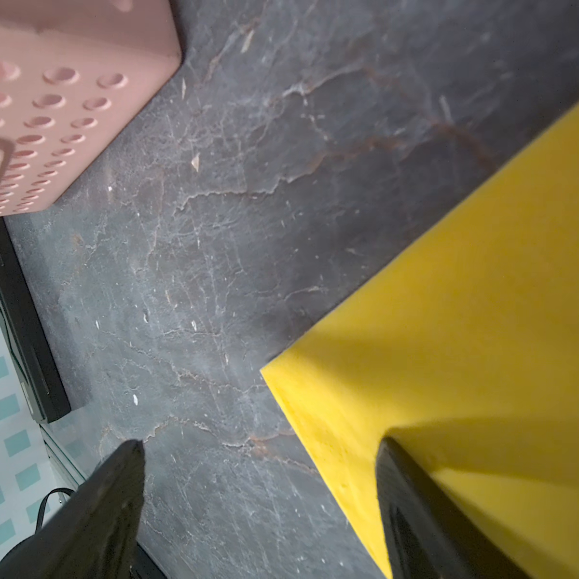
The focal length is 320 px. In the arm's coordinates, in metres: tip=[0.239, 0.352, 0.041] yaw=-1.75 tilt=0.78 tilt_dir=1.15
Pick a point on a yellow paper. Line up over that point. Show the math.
Yellow paper: at (557, 326)
Spot straight below the gripper: (307, 416)
Offset right in the picture ≈ 0.056 m
Offset up in the picture ≈ 0.050 m
Picture right, in the arm's axes = (cos(yaw), sin(yaw)) = (cos(-1.75), sin(-1.75)) = (-0.178, -0.984)
Picture up, in the arm's axes = (-sin(yaw), cos(yaw)) = (0.984, -0.178)
Move = offset right * picture right + offset up * picture up = 0.056 * (-0.178, -0.984) + 0.050 * (0.984, -0.178) = (0.039, -0.064) m
New position = tip + move = (0.239, 0.352) + (0.039, -0.064) = (0.278, 0.288) m
Length of the move = sqrt(0.039^2 + (-0.064)^2) = 0.075 m
Lined up already (within 0.02 m)? 0.075 >= 0.02, so no
